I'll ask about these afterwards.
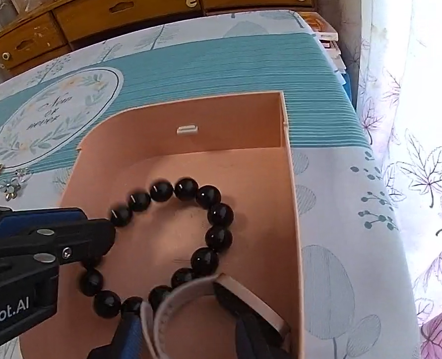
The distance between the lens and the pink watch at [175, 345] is 132 mm.
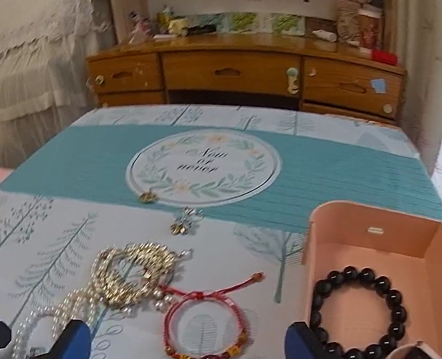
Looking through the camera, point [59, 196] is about 364 mm away.
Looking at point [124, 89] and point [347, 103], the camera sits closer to point [347, 103].
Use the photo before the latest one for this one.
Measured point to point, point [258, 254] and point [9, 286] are 131 mm apart.
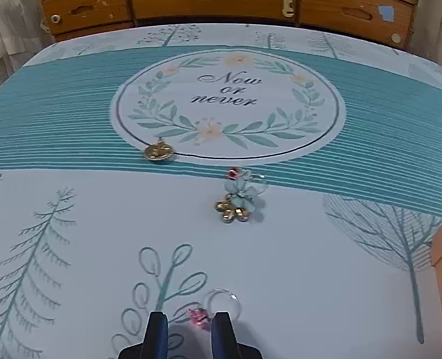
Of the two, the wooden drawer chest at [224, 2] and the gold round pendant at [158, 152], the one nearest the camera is the gold round pendant.
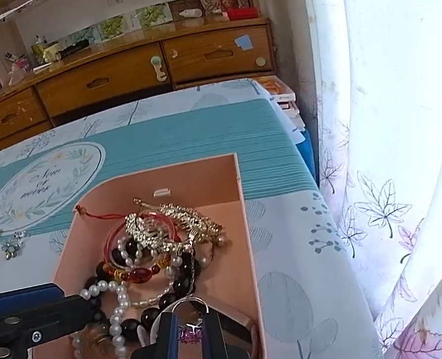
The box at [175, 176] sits 249 mm from the camera.
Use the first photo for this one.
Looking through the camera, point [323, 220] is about 177 mm away.
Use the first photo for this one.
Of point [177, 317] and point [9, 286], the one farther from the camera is point [177, 317].
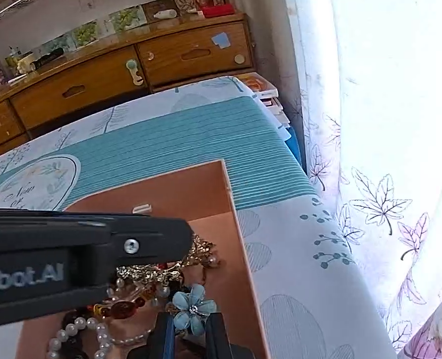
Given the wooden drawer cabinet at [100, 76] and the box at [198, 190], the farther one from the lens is the wooden drawer cabinet.
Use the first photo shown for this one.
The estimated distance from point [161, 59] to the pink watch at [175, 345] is 341 mm.
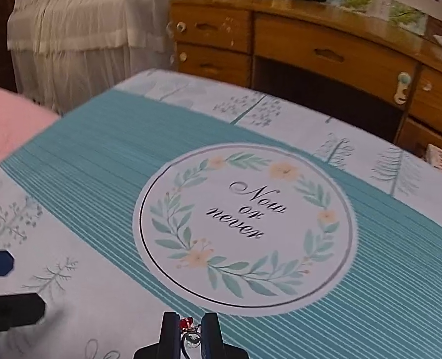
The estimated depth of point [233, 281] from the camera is 217 mm.
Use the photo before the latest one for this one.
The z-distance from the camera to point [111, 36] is 1261 mm.
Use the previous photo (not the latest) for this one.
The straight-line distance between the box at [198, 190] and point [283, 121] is 541 mm.
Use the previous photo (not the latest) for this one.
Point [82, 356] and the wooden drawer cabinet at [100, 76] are 936 mm apart.
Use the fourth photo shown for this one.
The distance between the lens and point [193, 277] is 191 mm.
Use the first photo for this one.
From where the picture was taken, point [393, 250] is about 156 mm away.
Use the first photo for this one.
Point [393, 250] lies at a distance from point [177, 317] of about 130 mm.
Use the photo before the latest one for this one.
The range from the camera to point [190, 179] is 214 mm.
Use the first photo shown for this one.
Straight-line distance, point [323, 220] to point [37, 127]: 335 mm.
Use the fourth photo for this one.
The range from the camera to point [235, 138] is 367 mm.
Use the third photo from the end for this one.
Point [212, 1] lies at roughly 1167 mm from the camera.
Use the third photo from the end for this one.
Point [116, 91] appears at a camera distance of 995 mm.
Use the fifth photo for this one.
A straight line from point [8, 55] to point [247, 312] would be 1688 mm long.
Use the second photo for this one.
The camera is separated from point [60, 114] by 1186 mm.
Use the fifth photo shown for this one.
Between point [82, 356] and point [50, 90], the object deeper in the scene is point [50, 90].
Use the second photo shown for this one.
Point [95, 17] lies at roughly 1192 mm from the camera.
